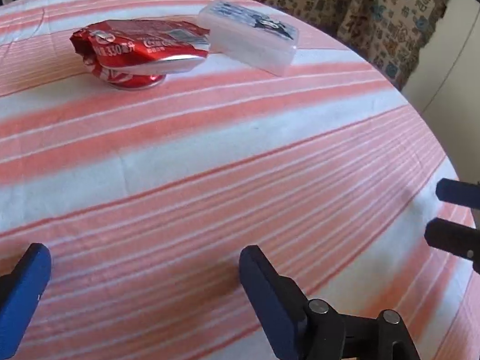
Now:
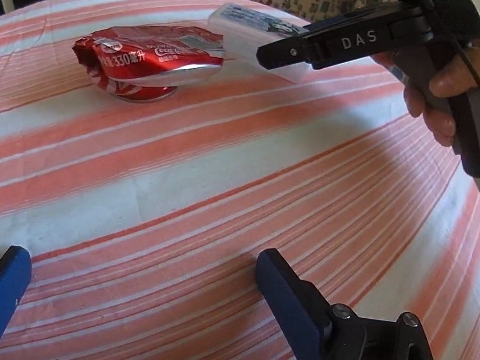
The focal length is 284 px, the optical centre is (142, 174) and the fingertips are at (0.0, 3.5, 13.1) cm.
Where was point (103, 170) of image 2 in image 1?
[94, 150]
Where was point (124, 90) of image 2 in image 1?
[116, 78]
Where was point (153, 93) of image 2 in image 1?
[143, 81]
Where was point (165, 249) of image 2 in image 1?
[148, 220]
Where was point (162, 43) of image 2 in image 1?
[151, 35]
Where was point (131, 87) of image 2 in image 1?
[123, 75]
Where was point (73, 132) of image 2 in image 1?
[67, 115]
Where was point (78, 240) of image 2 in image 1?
[69, 209]
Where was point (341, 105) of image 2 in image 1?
[324, 98]
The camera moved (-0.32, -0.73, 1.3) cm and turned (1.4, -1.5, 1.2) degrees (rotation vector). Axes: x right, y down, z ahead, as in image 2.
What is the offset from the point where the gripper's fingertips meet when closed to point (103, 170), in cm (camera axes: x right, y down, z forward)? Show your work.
Same point in image 1: (94, 150)
Lens distortion: too large to triangulate
Depth by eye: about 14.3 cm
Right of the camera = (x - centre x) * depth / focal length = (103 - 142) * 14.3 / 284 = -2.0 cm
Down from the camera = (y - centre y) * depth / focal length = (170 - 174) * 14.3 / 284 = -0.2 cm
Offset = (right, down, depth) - fingertips = (-2.0, -0.2, 14.3) - (0.0, 3.5, 13.1) = (-2.0, -3.7, 1.2) cm
Between the fingers? no
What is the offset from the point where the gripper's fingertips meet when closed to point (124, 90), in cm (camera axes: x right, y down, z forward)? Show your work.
Same point in image 1: (116, 78)
Lens distortion: small
Without the rotation = (116, 78) rotated by (-1.4, 1.5, -1.2) degrees = (122, 86)
Disparity in y = 86 - 90 = -4 px, too small to triangulate
Depth by eye: about 16.0 cm
Right of the camera: about -1.1 cm
Down from the camera: about -4.9 cm
Offset = (right, down, depth) - fingertips = (-1.1, -4.9, 16.0) - (0.0, 3.5, 13.1) = (-1.1, -8.4, 2.9) cm
Between the fingers? no
